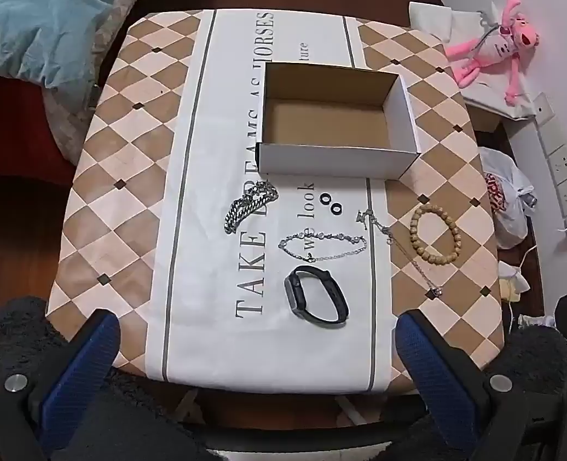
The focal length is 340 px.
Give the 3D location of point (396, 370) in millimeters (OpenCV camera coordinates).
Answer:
(130, 159, 344)

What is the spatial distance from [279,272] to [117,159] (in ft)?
0.834

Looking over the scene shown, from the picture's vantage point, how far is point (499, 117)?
84.3 centimetres

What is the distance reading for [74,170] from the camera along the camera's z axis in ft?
1.904

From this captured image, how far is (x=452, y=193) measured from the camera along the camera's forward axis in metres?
0.413

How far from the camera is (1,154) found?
1.744 ft

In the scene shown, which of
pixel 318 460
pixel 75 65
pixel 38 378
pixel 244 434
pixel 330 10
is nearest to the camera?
pixel 38 378

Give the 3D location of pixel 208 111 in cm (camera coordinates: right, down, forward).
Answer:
(-9.9, -16.0, 42.3)

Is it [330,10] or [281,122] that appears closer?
[281,122]

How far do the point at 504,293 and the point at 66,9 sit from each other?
1.124 m

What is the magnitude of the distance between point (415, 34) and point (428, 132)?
0.228 m

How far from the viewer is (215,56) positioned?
1.490ft

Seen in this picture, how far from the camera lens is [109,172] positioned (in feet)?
1.267

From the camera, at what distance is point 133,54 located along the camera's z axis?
449mm

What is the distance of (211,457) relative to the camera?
0.978 ft

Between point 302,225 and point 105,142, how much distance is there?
286 mm

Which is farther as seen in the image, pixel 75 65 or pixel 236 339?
pixel 75 65

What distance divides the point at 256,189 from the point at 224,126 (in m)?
0.100

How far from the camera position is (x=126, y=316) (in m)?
0.337

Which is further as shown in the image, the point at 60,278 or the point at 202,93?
the point at 202,93

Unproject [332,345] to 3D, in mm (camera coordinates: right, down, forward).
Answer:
(54, 124, 348)

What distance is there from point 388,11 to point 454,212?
120.8 centimetres

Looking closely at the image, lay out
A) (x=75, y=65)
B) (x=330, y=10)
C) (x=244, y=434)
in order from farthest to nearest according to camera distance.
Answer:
(x=330, y=10), (x=75, y=65), (x=244, y=434)
